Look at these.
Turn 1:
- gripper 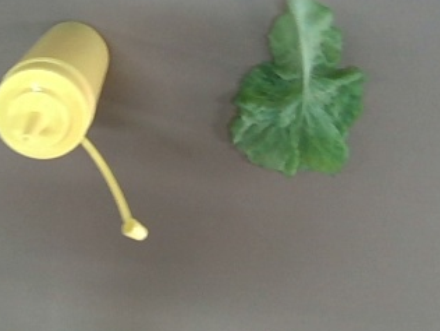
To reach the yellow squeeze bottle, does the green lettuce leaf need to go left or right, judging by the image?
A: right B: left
B
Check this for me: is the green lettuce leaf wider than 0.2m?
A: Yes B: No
B
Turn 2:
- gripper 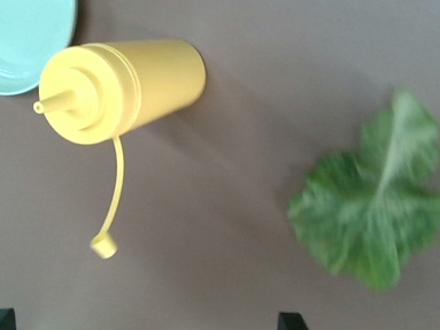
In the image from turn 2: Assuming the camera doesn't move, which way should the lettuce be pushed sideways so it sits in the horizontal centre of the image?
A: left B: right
A
